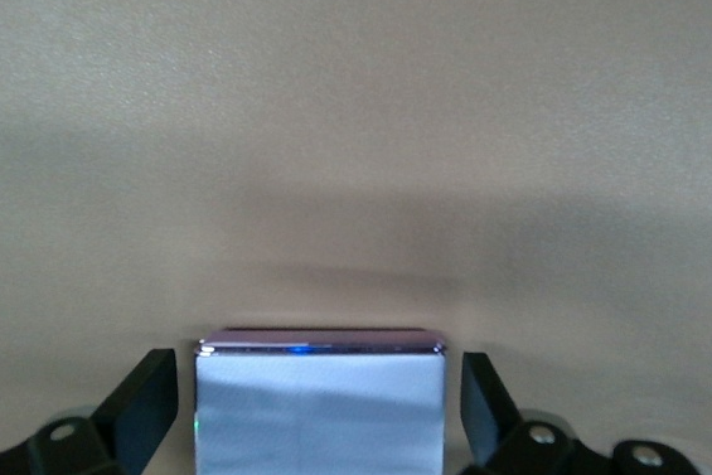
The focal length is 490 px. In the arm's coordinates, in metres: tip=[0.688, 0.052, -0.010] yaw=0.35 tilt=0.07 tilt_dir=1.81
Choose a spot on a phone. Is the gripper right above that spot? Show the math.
Phone: at (319, 418)
Where the gripper would land: (323, 364)
Error right in the picture ~ 0.000 m
Error up in the picture ~ -0.006 m
Picture right, in the arm's axes = (cos(yaw), sin(yaw)) = (cos(0.35), sin(0.35)) = (0.939, 0.343)
Picture up, in the arm's axes = (-sin(yaw), cos(yaw)) = (-0.343, 0.939)
Move = error right * picture right + error up * picture up = 0.000 * (0.939, 0.343) + (-0.006) * (-0.343, 0.939) = (0.002, -0.006) m
Goal = tip + move = (0.688, 0.052) + (0.002, -0.006) = (0.690, 0.046) m
Distance to move = sqrt(0.002**2 + (-0.006)**2) = 0.006 m
Lined up (within 0.02 m)? 0.006 < 0.02, so yes
